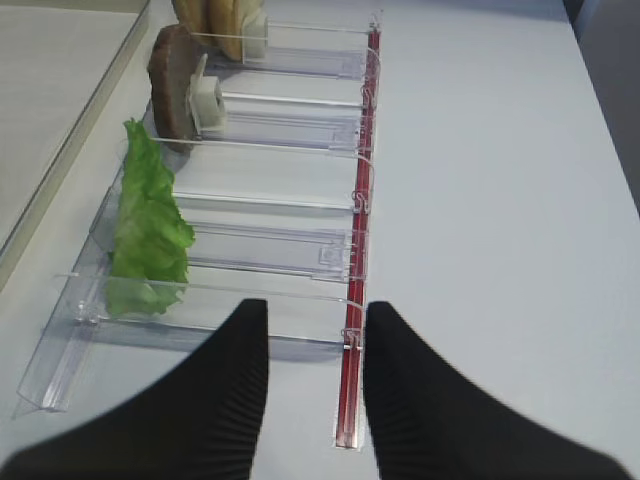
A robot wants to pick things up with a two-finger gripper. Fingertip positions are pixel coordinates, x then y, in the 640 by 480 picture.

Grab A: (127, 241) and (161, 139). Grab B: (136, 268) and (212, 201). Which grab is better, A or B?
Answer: B

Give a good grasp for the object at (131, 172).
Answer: [[102, 230], [206, 185]]

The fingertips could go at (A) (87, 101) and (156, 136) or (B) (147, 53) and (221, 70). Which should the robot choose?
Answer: B

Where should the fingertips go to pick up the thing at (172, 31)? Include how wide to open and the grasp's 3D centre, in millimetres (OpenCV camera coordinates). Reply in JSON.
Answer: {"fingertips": [[142, 75], [212, 74]], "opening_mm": 49, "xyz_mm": [-104, -107, 350]}

